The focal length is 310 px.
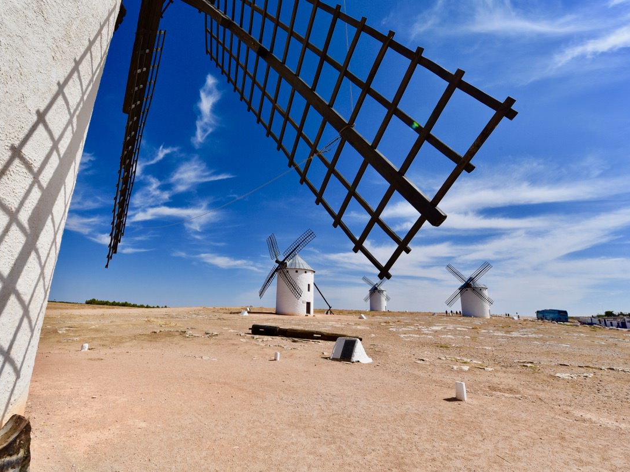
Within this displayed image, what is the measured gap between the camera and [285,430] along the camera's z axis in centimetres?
406

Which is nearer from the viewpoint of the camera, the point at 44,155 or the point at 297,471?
the point at 44,155

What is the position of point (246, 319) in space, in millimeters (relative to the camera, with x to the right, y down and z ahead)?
(-4525, 5491, 19947)

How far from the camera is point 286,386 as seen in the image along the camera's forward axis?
608cm

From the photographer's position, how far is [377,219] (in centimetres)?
407

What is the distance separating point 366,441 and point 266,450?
1272 millimetres

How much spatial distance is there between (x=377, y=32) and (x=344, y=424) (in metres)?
5.33

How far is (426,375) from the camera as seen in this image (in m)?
7.76

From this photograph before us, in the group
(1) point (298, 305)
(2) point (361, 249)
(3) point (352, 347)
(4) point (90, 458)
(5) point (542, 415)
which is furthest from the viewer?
(1) point (298, 305)

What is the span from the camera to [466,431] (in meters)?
4.39

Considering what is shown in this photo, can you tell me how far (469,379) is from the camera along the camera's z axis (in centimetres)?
756

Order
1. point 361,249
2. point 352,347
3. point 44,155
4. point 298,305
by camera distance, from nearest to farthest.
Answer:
point 44,155, point 361,249, point 352,347, point 298,305

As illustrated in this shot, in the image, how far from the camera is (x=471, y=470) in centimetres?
336

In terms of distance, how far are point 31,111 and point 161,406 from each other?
4.27m

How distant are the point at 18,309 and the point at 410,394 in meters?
6.22

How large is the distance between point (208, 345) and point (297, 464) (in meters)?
7.99

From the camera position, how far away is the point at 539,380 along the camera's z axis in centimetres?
758

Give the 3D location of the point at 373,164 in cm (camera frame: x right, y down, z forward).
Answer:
(76, -94, 403)

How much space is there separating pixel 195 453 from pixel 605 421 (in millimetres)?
6252

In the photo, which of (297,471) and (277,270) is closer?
(297,471)

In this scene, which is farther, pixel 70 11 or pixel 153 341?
pixel 153 341

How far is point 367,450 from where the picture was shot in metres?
3.67

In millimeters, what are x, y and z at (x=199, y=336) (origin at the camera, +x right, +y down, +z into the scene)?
(-4487, 3905, 11740)
